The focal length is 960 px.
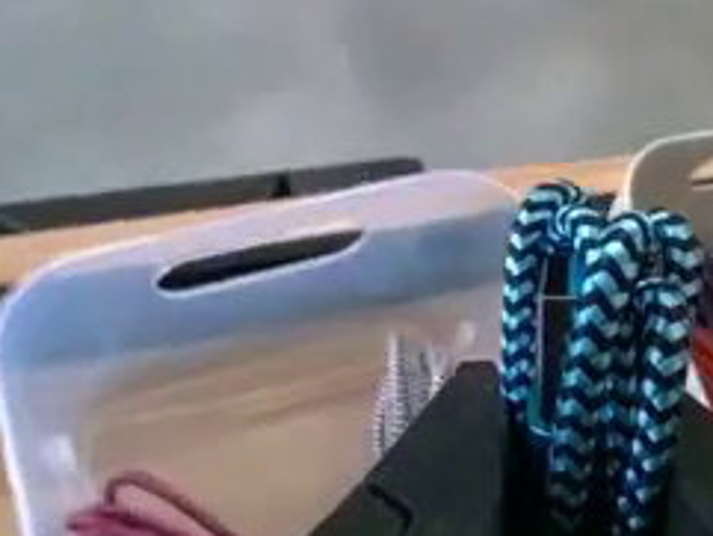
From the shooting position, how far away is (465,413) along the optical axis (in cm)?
8.9

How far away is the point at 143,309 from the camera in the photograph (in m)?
0.25

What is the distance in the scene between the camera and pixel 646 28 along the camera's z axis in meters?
1.55

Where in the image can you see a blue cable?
[581, 353]

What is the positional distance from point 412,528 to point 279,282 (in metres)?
0.21

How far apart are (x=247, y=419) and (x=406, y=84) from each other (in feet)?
3.86

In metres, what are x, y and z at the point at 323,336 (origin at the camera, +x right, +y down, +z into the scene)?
(-0.009, 0.021, 0.304)

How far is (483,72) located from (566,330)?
55.45 inches

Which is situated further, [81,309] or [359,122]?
[359,122]

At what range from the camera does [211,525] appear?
0.868 ft

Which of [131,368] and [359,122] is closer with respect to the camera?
[131,368]

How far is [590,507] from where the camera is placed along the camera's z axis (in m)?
0.08

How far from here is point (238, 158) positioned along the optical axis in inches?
51.67

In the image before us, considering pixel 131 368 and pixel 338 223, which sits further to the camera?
pixel 131 368

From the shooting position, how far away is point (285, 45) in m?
1.41

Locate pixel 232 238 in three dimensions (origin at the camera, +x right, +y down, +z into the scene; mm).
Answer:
(-30, -7, 243)

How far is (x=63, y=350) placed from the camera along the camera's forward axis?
265mm

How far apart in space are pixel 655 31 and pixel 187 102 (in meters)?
0.78
